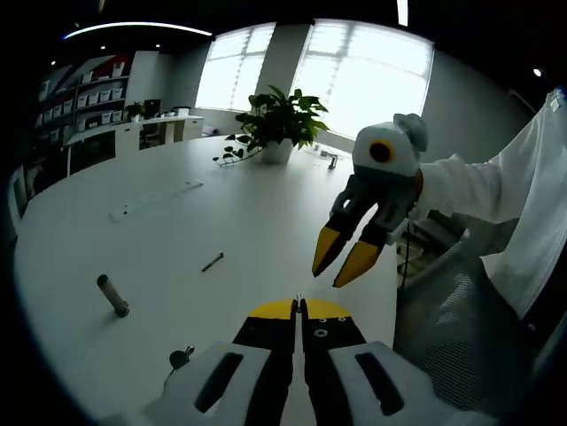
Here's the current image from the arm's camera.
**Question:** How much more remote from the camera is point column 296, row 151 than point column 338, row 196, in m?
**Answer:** 0.99

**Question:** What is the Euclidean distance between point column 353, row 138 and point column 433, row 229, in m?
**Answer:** 1.47

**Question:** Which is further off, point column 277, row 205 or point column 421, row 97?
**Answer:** point column 421, row 97

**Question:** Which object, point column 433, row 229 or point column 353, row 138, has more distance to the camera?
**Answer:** point column 353, row 138

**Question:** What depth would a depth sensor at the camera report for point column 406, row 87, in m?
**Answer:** 1.62

